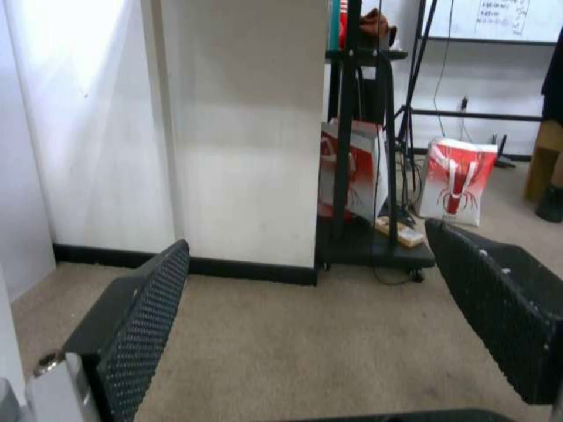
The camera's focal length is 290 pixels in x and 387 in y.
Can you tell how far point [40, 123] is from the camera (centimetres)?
85.3 cm.
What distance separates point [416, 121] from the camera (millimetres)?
2651 mm.
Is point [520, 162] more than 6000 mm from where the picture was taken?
No.
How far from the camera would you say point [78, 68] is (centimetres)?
80.0 cm.
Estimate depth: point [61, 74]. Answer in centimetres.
80.9 cm.
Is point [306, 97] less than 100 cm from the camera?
Yes.
